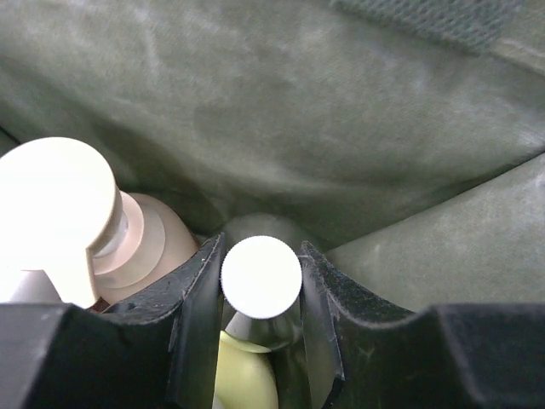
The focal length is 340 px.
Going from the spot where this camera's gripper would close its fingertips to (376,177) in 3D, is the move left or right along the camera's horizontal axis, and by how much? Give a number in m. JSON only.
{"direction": "right", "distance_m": 0.049}

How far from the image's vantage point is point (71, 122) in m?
0.165

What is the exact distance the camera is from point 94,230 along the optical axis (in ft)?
0.367

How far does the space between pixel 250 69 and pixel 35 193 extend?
8.5 cm

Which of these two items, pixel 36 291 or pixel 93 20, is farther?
pixel 36 291

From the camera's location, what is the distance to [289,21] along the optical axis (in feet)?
0.306

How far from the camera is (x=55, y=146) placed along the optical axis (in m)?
0.120

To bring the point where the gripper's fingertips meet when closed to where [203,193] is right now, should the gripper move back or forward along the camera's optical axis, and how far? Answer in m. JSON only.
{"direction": "forward", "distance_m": 0.059}

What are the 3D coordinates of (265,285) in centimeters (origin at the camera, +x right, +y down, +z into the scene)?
(0.0, 2.9, 12.5)

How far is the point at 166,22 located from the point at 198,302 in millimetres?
83

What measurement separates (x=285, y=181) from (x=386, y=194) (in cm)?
4.7

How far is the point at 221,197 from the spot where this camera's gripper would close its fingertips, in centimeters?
6.5

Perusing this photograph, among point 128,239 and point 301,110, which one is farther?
point 128,239

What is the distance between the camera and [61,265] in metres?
0.107

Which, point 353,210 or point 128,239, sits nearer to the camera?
point 128,239

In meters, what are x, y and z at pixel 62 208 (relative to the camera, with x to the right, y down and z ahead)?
(-0.070, 0.001, 0.113)

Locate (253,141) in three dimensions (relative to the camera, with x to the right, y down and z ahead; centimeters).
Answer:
(-0.6, -2.8, 14.5)

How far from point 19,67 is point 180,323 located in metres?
0.128

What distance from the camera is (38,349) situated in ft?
0.108

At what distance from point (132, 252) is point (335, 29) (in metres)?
0.120

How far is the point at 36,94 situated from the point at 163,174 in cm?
7.1

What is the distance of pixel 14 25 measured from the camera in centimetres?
11.1

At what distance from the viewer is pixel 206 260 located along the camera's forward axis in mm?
117

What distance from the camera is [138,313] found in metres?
0.070

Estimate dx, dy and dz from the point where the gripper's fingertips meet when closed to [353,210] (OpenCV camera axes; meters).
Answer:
(0.047, -0.017, 0.023)

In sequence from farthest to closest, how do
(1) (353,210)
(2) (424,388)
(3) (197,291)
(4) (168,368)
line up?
(1) (353,210) → (3) (197,291) → (4) (168,368) → (2) (424,388)

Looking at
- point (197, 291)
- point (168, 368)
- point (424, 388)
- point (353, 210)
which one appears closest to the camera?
point (424, 388)
